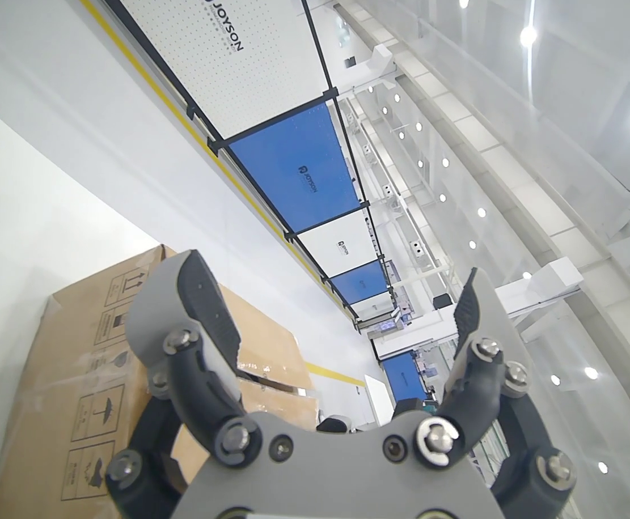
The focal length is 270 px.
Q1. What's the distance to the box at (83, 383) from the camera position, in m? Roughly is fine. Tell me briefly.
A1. 0.2 m, roughly.

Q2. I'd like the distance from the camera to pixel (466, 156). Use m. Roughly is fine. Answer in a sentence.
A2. The depth is 6.9 m.

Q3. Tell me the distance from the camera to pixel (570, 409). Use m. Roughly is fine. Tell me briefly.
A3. Close to 5.8 m.

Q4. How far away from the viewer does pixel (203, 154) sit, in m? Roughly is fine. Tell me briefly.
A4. About 2.1 m from the camera.

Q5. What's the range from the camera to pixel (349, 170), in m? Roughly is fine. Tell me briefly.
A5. About 2.9 m from the camera.

